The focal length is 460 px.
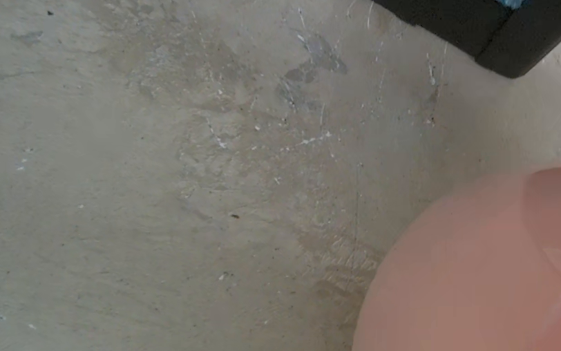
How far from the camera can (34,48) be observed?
29.9 cm

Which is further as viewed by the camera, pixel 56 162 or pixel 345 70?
pixel 345 70

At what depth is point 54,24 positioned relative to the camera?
0.306m

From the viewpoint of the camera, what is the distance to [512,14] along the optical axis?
0.302 m

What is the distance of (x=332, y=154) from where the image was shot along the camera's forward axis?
303 mm

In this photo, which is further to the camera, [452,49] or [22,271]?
[452,49]

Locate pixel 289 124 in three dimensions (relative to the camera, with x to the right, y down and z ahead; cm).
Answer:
(0.8, -2.9, 30.6)

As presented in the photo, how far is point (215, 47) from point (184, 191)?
0.091 metres

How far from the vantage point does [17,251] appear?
0.255m

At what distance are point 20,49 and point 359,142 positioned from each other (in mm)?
179

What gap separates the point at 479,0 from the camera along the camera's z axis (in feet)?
1.013

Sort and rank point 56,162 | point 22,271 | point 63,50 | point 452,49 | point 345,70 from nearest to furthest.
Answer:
point 22,271, point 56,162, point 63,50, point 345,70, point 452,49

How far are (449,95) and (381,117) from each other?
2.49 inches

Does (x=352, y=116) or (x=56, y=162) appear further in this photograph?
(x=352, y=116)

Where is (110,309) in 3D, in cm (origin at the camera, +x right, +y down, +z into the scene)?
(-7.6, 6.1, 24.9)

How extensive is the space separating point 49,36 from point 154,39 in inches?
1.90

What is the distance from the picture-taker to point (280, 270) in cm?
26.7

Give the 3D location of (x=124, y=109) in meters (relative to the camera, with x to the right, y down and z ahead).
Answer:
(-0.077, -0.030, 0.292)

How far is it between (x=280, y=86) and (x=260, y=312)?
0.440 feet

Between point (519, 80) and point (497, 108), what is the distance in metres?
0.040

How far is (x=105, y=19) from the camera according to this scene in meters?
0.313

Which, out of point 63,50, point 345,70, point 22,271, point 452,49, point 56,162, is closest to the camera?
point 22,271

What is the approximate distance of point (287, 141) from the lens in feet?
0.988
